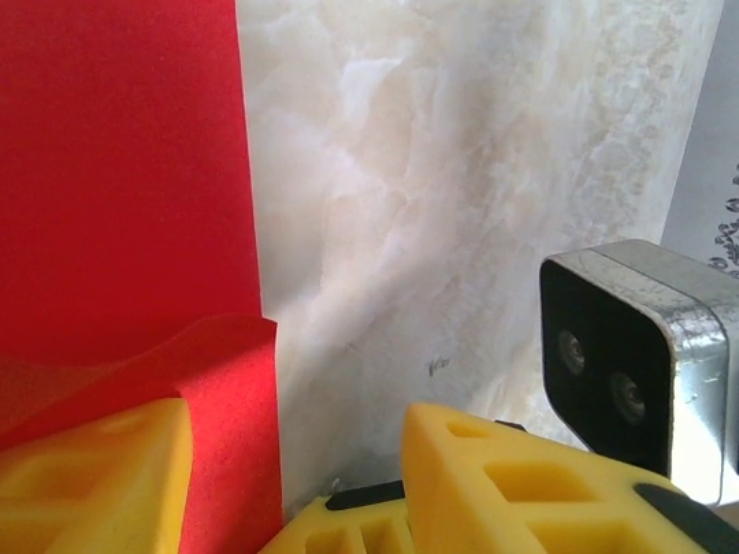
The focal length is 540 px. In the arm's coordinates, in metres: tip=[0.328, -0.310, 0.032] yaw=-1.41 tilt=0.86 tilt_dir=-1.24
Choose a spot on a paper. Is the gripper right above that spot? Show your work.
Paper: pixel (56, 157)
Where the gripper would land: (241, 394)
Error right in the image ~ -0.028 m
Error up in the image ~ 0.049 m
Image right, in the arm's axes = (cos(yaw), sin(yaw)) = (cos(-1.41), sin(-1.41)) = (0.160, -0.987)
Image up, in the arm's axes = (-sin(yaw), cos(yaw)) = (0.987, 0.160)
Move = error right * image right + error up * image up = -0.028 * (0.160, -0.987) + 0.049 * (0.987, 0.160) = (0.044, 0.035) m
New position = tip + move = (0.328, -0.310) + (0.044, 0.035) = (0.372, -0.275) m
Length of the move = sqrt(0.044**2 + 0.035**2) = 0.056 m
Lined up (within 0.02 m)? 0.056 >= 0.02, so no
